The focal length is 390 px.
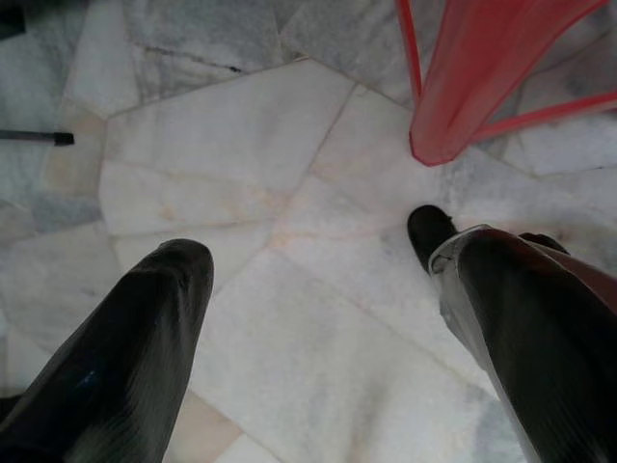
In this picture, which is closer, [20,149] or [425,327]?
[425,327]

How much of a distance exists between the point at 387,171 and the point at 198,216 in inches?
13.54

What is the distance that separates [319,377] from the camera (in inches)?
26.28

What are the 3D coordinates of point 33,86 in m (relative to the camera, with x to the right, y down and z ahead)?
(-0.572, -0.291, 0.793)

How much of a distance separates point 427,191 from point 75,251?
690 millimetres

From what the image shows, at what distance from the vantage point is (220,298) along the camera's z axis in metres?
0.704

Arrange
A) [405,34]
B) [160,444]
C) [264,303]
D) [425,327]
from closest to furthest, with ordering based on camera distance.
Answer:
1. [160,444]
2. [405,34]
3. [425,327]
4. [264,303]

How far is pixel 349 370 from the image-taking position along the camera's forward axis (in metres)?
0.656

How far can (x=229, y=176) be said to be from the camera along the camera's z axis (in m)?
0.690

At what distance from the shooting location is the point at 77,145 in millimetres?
767

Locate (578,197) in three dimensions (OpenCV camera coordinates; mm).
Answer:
(402, -47, 587)

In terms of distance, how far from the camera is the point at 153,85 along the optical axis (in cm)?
71.7

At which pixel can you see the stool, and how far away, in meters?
(454, 107), 0.384 meters

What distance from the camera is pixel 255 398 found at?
0.695m

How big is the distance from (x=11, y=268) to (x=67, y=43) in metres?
0.486

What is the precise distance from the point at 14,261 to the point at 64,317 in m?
0.169

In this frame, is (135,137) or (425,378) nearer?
(425,378)

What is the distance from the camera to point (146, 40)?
71.7cm
